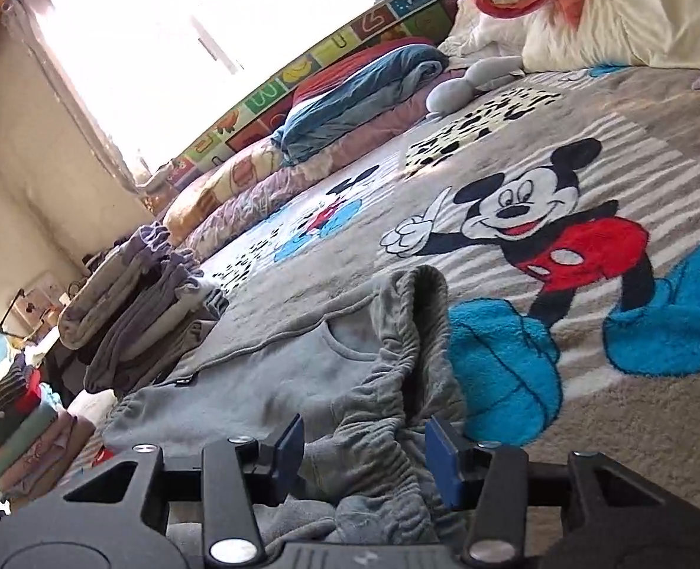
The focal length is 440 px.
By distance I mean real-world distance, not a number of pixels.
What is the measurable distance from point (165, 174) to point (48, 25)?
1.062 m

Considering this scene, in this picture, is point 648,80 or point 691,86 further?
point 648,80

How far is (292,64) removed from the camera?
1555 mm

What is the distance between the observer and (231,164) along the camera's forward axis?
1.471 metres

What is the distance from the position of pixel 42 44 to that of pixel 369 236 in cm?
207.3

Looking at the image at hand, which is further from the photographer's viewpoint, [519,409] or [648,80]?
[648,80]

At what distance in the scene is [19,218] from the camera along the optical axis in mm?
2022

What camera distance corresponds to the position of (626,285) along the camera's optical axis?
0.648ft

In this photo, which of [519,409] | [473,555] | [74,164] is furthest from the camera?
[74,164]

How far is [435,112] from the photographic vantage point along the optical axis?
3.096 ft

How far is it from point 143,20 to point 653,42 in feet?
6.597

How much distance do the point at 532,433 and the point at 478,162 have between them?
0.398 meters

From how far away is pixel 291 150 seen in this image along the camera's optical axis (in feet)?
4.237

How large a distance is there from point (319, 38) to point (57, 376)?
1644mm

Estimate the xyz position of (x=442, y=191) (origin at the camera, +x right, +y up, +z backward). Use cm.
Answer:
(10.5, 10.8, -49.2)

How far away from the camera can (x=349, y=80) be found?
1240 millimetres

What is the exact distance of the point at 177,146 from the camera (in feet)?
5.942

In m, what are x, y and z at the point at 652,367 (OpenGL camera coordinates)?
(0.123, -0.031, -0.146)

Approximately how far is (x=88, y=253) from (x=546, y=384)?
2575 millimetres

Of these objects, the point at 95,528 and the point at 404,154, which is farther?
the point at 404,154

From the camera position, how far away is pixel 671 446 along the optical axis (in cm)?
11.5

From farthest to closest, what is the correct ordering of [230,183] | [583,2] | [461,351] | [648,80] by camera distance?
1. [230,183]
2. [583,2]
3. [648,80]
4. [461,351]

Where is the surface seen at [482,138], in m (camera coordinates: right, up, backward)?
(0.184, 0.208, -0.579)
